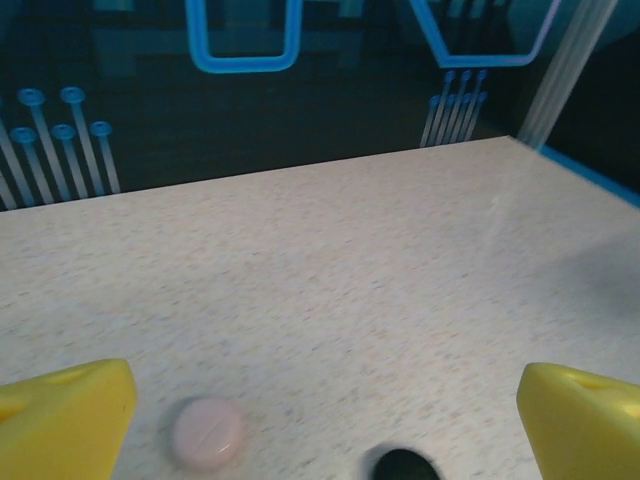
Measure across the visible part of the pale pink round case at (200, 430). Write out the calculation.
Actual size ≈ 4.7 cm
Endpoints: (178, 416), (236, 452)
Apparent size = √((236 - 178)² + (452 - 416)²) = 68 px
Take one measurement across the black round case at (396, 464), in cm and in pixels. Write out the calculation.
Actual size ≈ 3.8 cm
Endpoints: (375, 464), (431, 464)
Apparent size = 431 - 375 = 56 px
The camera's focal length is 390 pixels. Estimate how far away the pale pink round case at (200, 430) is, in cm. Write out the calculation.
Depth = focal length × actual size / apparent size = 390 × 4.7 / 68 = 27.0 cm
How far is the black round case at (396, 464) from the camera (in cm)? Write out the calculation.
Depth = focal length × actual size / apparent size = 390 × 3.8 / 56 = 26.5 cm
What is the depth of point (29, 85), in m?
0.389
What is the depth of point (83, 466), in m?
0.075
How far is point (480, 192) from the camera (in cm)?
59.6
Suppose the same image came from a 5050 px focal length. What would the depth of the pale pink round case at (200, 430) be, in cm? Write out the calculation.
Depth = focal length × actual size / apparent size = 5050 × 4.7 / 68 = 349.0 cm
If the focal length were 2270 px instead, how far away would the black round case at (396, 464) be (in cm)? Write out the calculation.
Depth = focal length × actual size / apparent size = 2270 × 3.8 / 56 = 154.0 cm
